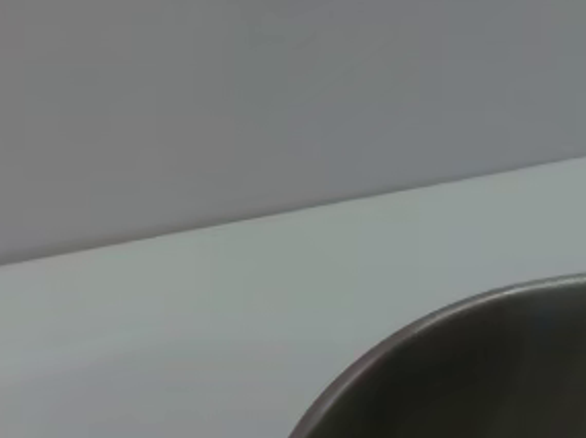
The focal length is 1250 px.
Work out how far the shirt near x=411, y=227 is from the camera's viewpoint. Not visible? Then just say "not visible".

not visible

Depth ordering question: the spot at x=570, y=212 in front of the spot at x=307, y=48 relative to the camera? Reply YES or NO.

NO

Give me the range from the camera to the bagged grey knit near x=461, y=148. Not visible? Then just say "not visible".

not visible

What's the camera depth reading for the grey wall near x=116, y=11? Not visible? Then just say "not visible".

13.7 inches

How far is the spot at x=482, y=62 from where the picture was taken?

16.8 inches

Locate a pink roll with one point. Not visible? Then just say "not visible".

not visible

